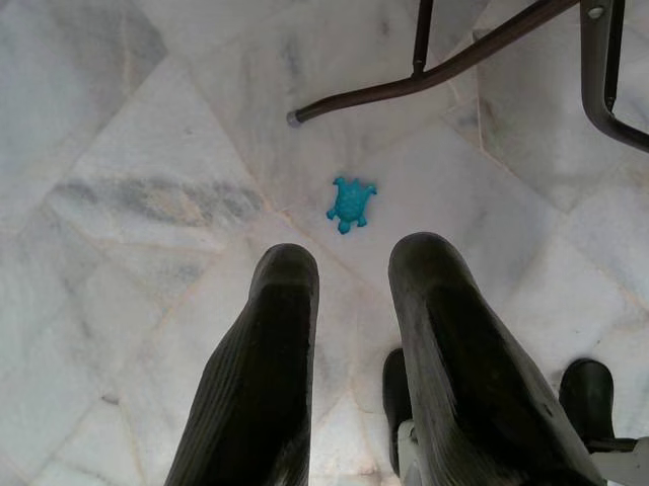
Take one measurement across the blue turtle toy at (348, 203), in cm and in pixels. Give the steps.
True span ≈ 8.7 cm
Endpoints: (340, 232), (357, 178)
Span in pixels = √((357 - 340)² + (232 - 178)²) = 57 px
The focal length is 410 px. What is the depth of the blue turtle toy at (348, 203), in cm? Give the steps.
Depth = focal length · true span / span in pixels = 410 · 8.7 / 57 = 62.6 cm
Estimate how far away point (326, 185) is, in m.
0.637
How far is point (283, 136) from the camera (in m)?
0.652
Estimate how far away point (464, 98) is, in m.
0.631
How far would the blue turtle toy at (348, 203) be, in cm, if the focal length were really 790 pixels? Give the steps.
Depth = focal length · true span / span in pixels = 790 · 8.7 / 57 = 120.6 cm
